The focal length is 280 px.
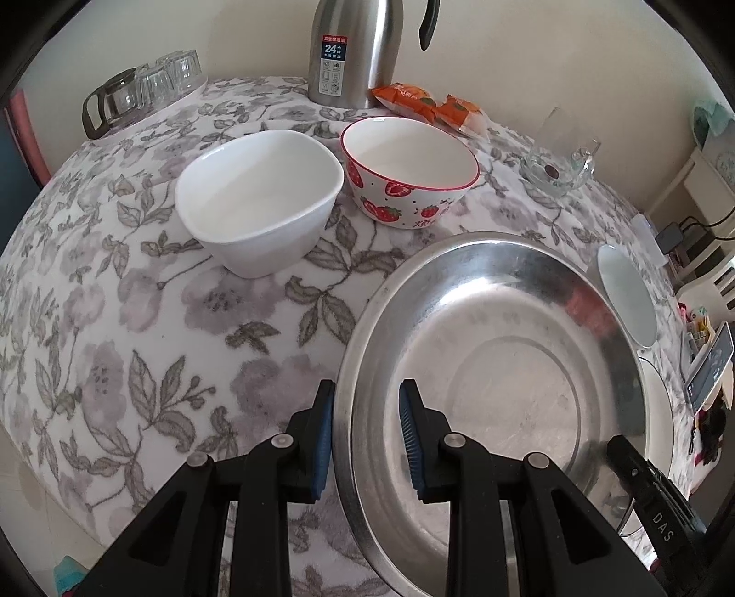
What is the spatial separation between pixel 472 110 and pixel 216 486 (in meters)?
0.457

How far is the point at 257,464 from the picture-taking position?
2.56 inches

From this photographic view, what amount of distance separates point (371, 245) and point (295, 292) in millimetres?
71

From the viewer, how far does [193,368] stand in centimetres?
15.8

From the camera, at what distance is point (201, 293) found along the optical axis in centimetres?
18.0

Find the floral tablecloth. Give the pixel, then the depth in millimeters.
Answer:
(137,321), 162 millimeters

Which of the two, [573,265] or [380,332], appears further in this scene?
[573,265]

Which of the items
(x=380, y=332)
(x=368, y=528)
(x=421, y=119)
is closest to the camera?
(x=368, y=528)

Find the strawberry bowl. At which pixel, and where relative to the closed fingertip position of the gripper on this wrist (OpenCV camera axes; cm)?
(409, 173), offset (4.5, -18.0, 13.0)

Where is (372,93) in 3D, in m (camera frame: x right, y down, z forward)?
(0.008, -0.310, 0.304)

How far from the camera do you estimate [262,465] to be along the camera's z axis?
65 mm

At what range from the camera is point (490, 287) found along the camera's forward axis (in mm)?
175

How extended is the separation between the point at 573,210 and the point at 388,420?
0.384m

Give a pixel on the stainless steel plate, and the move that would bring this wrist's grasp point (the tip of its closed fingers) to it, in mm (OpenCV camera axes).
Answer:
(518, 348), offset (100, -13, 34)

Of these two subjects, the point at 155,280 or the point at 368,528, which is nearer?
the point at 368,528

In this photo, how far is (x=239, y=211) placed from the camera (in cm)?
21.3

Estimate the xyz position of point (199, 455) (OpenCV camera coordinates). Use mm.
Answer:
(-49, 41, 65)

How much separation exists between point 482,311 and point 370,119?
18.7 cm

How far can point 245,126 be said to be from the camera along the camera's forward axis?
27.4 cm

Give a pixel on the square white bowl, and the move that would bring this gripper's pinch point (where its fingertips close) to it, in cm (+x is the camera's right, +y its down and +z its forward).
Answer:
(262, 201), offset (-9.0, -13.4, 9.0)

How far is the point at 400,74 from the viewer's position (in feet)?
1.200
